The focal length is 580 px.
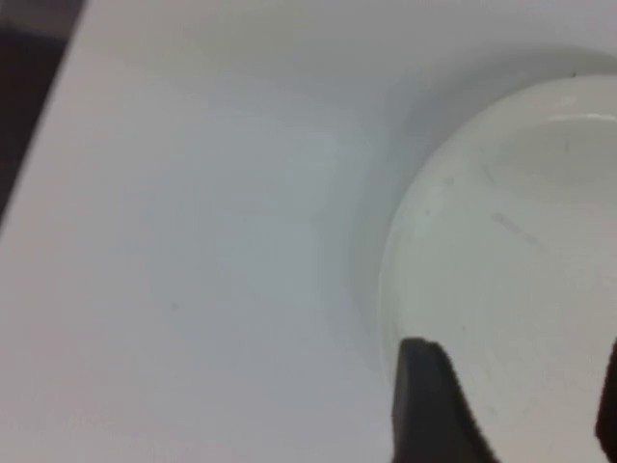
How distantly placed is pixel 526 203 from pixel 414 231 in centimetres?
5.3

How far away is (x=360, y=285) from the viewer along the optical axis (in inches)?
9.89

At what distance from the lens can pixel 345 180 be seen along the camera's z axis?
25.5 centimetres

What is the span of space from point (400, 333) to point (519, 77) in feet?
0.42

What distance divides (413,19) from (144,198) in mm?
145

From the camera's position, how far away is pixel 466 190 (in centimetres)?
25.7

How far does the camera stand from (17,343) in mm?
250

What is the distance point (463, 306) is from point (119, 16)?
0.20 m

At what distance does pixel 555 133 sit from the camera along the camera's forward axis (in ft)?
0.86

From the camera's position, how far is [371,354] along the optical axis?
249 millimetres

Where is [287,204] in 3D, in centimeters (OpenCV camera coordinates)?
(-0.7, -1.5, 25.5)

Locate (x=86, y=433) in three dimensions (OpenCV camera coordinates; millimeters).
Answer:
(-91, 81, 246)

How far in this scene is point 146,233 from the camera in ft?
0.83

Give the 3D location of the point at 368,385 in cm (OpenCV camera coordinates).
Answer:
(2.7, 6.2, 24.7)

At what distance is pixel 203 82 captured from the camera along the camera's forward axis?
26.2cm

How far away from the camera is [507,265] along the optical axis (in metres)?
0.26

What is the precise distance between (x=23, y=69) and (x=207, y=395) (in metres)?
0.17

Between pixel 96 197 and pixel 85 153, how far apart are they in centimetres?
2.1
